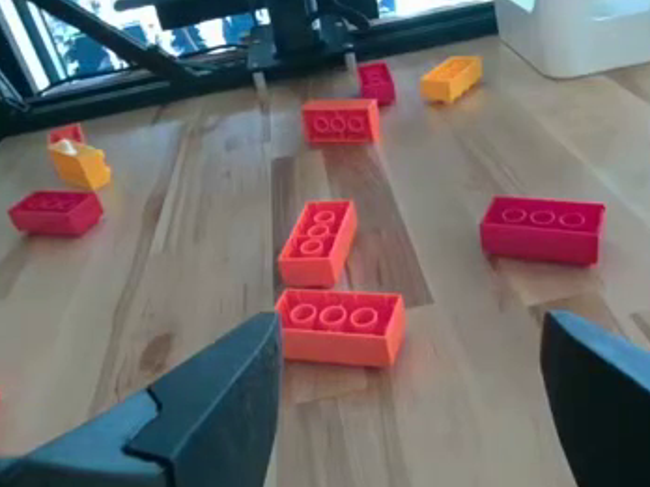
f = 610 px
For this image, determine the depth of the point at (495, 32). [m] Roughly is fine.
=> 0.72
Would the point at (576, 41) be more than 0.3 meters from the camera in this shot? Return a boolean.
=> True
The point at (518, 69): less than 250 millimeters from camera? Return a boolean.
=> False
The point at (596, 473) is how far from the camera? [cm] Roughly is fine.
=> 8
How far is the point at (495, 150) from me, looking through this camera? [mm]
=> 461
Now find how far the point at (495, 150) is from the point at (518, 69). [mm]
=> 182
